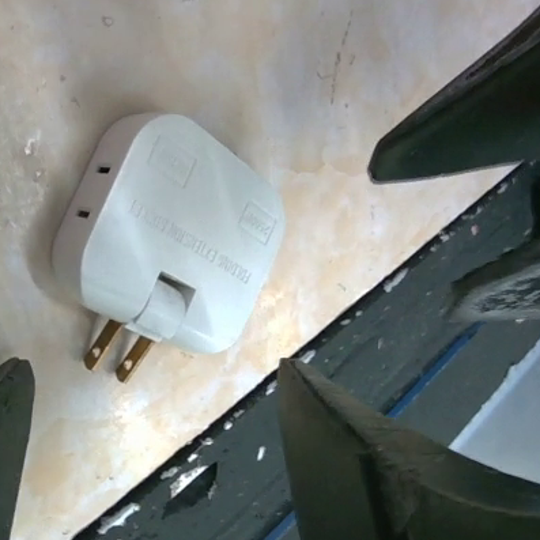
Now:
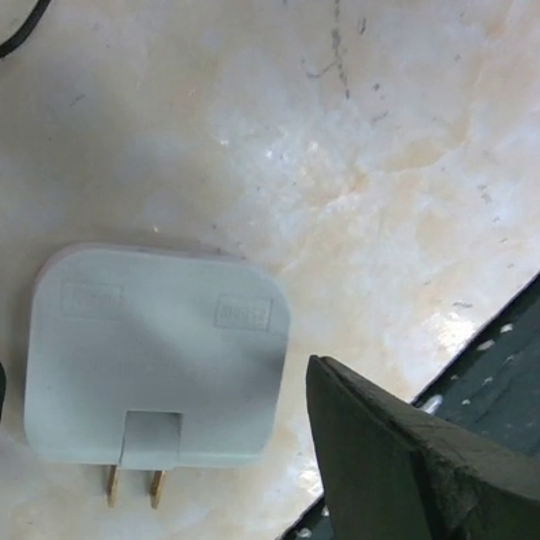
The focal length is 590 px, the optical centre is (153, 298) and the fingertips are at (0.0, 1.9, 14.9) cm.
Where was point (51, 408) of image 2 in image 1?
[108, 244]
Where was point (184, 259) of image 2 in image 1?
[239, 160]
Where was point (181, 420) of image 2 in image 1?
[192, 297]
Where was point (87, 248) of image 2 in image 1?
[180, 116]
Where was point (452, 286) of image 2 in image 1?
[340, 270]
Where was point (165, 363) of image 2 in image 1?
[200, 240]
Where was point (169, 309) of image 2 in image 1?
[217, 195]
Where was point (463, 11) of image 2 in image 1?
[396, 83]
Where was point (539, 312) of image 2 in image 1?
[375, 309]
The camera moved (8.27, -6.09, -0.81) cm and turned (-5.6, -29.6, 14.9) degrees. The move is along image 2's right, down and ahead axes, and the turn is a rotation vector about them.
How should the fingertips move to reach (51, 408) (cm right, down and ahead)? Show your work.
Match in image 1: (108, 244)
Lens distortion: small
Corrected for the turn = (108, 244) rotated by (5.6, 29.6, -14.9) degrees = (406, 148)
Disparity in x = 406 - 51 = 355 px
Pixels from centre = 406 - 153 = 253 px
Depth = (focal length · move right - pixels from centre · move ahead) / disparity = (590 · 8.27 - 253 · (-0.81)) / 355 = (4879.3 - (-204.93)) / 355 = 5084.23 / 355 = 14.3 cm
Right of the camera = (x - centre x) · depth / focal length = (51 - 153) · 14.3 / 590 = -2.5 cm
Down from the camera = (y - centre y) · depth / focal length = (408 - 298) · 14.3 / 590 = 2.7 cm
From the fingertips = (right, down, depth) - fingertips = (-2.5, 2.7, 14.3) - (0.0, 1.9, 14.9) = (-2.5, 0.8, -0.6) cm
Between the fingers? maybe
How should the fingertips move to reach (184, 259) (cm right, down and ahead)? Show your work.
Match in image 1: (239, 160)
Lens distortion: small
Corrected for the turn = (239, 160) rotated by (5.6, 29.6, -14.9) degrees = (554, -13)
Disparity in x = 554 - 184 = 370 px
Pixels from centre = 554 - 153 = 401 px
Depth = (focal length · move right - pixels from centre · move ahead) / disparity = (590 · 8.27 - 401 · (-0.81)) / 370 = (4879.3 - (-324.81)) / 370 = 5204.11 / 370 = 14.1 cm
Right of the camera = (x - centre x) · depth / focal length = (184 - 153) · 14.1 / 590 = 0.7 cm
Down from the camera = (y - centre y) · depth / focal length = (259 - 298) · 14.1 / 590 = -0.9 cm
From the fingertips = (right, down, depth) - fingertips = (0.7, -0.9, 14.1) - (0.0, 1.9, 14.9) = (0.7, -2.8, -0.8) cm
Between the fingers? no
